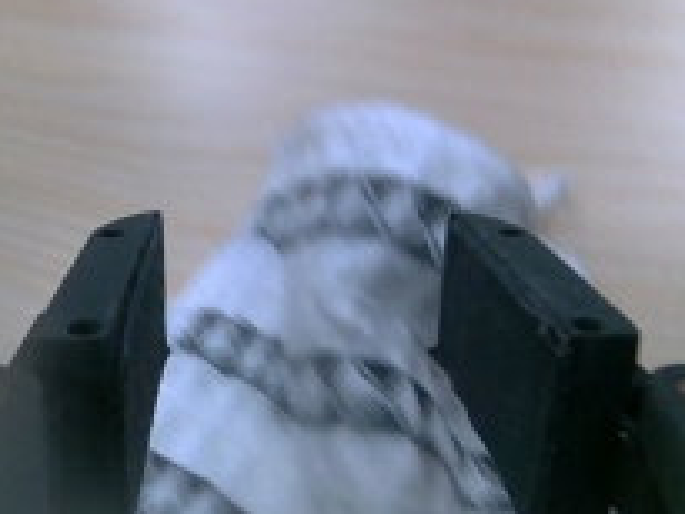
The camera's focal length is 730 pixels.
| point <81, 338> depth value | 0.069m |
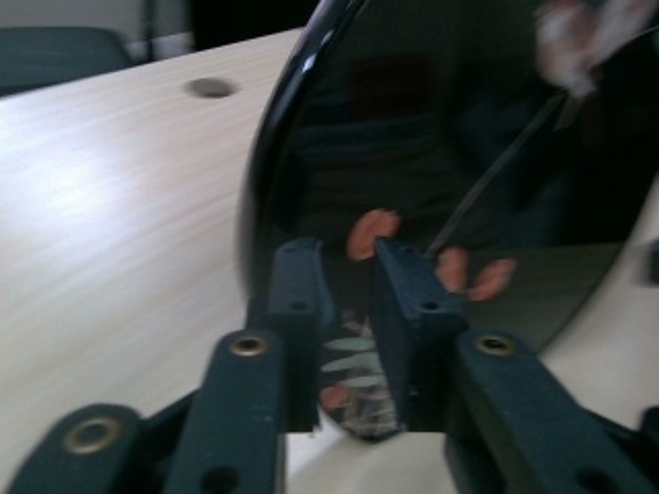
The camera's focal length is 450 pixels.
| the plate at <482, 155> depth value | 0.163m |
